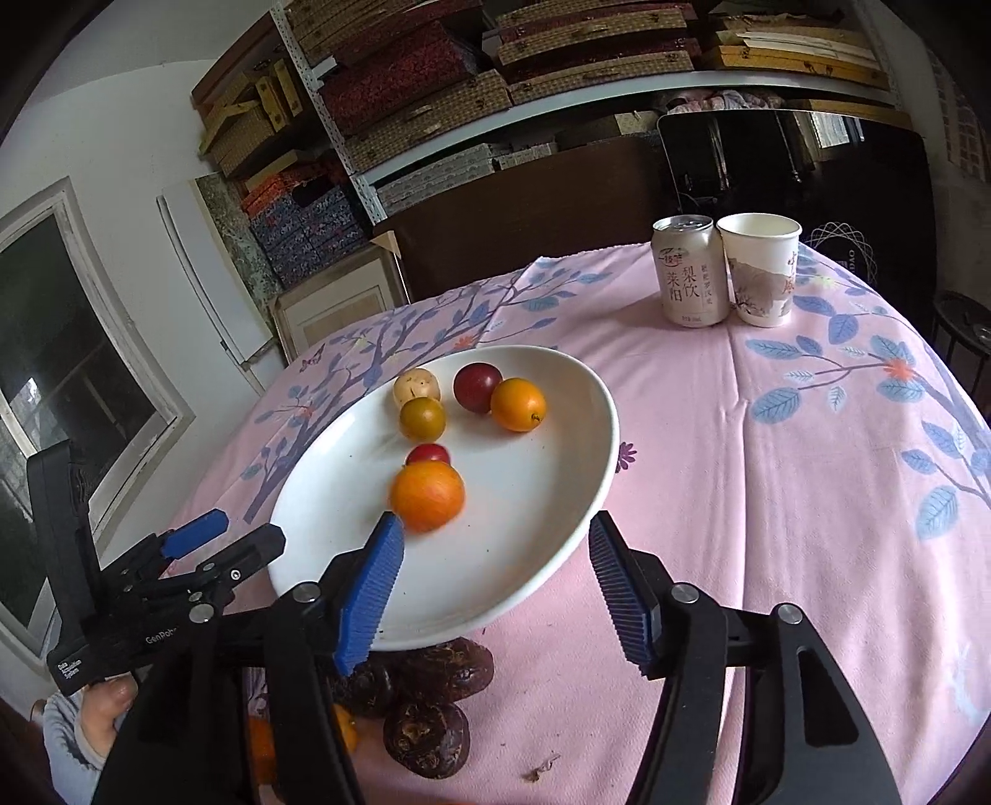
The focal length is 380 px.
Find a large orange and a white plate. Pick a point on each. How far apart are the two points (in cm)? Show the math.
Large orange: at (428, 490), depth ~ 20.7 cm
White plate: at (534, 487), depth ~ 22.8 cm
Gap in the image plane ~ 6.1 cm
Depth gap = 22.8 - 20.7 = 2.1 cm
Distance = sqrt(gap in the image plane**2 + depth gap**2) = sqrt(6.1**2 + 2.1**2) = 6.5 cm
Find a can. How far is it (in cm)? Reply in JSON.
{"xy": [686, 244], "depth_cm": 25.1}
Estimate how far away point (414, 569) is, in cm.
21.1
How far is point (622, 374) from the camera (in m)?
0.29
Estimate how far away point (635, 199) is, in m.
0.87
